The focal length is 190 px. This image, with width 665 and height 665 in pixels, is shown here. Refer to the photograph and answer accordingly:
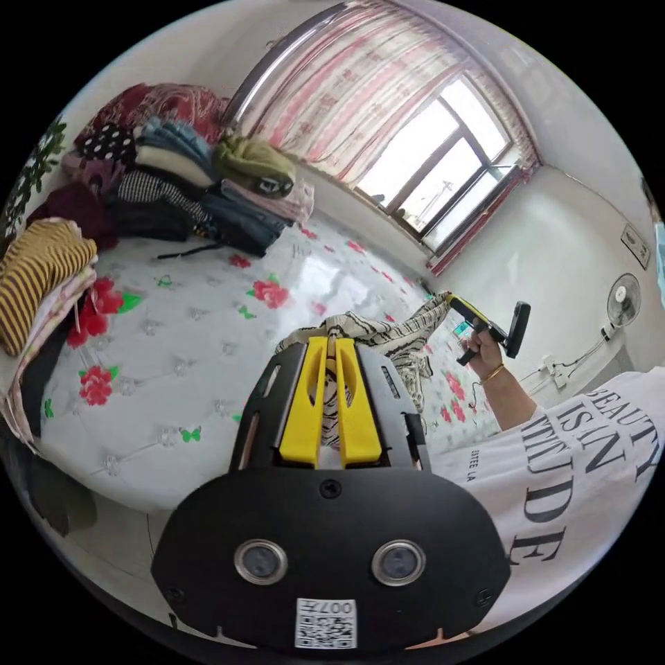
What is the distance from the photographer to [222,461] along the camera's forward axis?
0.284 metres

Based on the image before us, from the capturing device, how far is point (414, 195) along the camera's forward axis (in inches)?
80.23

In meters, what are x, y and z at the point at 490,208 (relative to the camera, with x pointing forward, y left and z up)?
(1.492, -1.777, 1.482)

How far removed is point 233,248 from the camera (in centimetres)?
71.5

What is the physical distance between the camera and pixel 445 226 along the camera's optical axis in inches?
86.88

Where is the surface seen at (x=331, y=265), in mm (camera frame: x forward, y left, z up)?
(1153, 25, 445)

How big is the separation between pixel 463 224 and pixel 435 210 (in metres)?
0.611

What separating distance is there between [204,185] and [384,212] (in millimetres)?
2163

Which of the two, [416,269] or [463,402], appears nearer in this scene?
[463,402]

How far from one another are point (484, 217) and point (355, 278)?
2.100 metres

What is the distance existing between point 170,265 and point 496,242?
324.8 cm

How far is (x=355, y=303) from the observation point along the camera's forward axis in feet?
3.283

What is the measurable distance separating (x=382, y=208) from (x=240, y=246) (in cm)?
202.9

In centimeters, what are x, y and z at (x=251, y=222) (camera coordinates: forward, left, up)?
(65.5, 33.6, 45.8)

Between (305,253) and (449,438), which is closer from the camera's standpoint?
(449,438)

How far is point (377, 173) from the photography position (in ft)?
5.932

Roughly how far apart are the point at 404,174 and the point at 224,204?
2.346 m

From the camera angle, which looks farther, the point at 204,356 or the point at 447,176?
the point at 447,176

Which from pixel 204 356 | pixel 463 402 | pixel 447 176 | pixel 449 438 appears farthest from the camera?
pixel 447 176

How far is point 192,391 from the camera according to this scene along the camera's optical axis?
0.333 m

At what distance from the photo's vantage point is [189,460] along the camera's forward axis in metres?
0.249

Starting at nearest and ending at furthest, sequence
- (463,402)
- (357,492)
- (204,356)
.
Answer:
1. (357,492)
2. (204,356)
3. (463,402)

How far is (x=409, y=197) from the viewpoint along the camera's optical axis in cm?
205.9
